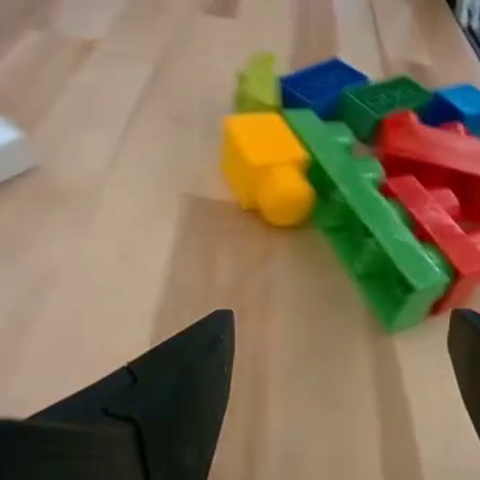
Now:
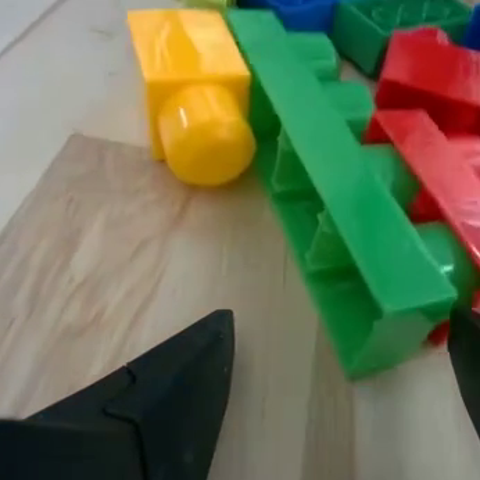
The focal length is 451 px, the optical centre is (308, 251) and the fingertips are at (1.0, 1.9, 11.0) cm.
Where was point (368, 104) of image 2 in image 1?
[379, 170]
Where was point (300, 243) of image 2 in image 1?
[348, 257]
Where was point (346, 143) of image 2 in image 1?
[375, 199]
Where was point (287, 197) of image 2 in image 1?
[335, 229]
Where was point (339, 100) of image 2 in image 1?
[363, 168]
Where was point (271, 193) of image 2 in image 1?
[322, 227]
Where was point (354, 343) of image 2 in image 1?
[392, 312]
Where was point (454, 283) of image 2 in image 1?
[446, 274]
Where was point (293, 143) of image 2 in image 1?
[347, 198]
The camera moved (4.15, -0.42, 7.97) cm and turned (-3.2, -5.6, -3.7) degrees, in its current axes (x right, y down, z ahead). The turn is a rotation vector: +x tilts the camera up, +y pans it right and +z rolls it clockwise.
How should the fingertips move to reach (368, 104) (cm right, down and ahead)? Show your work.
Same point in image 1: (379, 170)
Lens distortion: small
Corrected for the turn = (379, 170) rotated by (3.2, 5.6, 3.7) degrees = (432, 148)
Shift in x = 432 - 368 = 64 px
Pixels from centre = 432 - 308 = 124 px
Depth = (focal length × move right - pixels from centre × move ahead) / shift = (451 × 4.15 - 124 × 7.97) / 64 = (1871.65 - 988.28) / 64 = 883.37 / 64 = 13.8 cm
Right of the camera = (x - centre x) × depth / focal length = (368 - 308) × 13.8 / 451 = 1.8 cm
Down from the camera = (y - centre y) × depth / focal length = (104 - 251) × 13.8 / 451 = -4.5 cm
From the fingertips = (right, down, depth) - fingertips = (1.8, -4.5, 13.8) - (1.0, 1.9, 11.0) = (0.8, -6.4, 2.8) cm
Between the fingers? no
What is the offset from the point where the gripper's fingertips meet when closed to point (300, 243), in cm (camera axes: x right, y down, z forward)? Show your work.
Same point in image 1: (348, 257)
Lens distortion: small
Corrected for the turn = (348, 257) rotated by (3.2, 5.6, 3.7) degrees = (393, 236)
Shift in x = 393 - 300 = 93 px
Pixels from centre = 393 - 308 = 85 px
Depth = (focal length × move right - pixels from centre × move ahead) / shift = (451 × 4.15 - 85 × 7.97) / 93 = (1871.65 - 677.45) / 93 = 1194.2 / 93 = 12.8 cm
Right of the camera = (x - centre x) × depth / focal length = (300 - 308) × 12.8 / 451 = -0.2 cm
Down from the camera = (y - centre y) × depth / focal length = (243 - 251) × 12.8 / 451 = -0.2 cm
From the fingertips = (right, down, depth) - fingertips = (-0.2, -0.2, 12.8) - (1.0, 1.9, 11.0) = (-1.2, -2.1, 1.8) cm
Between the fingers? no
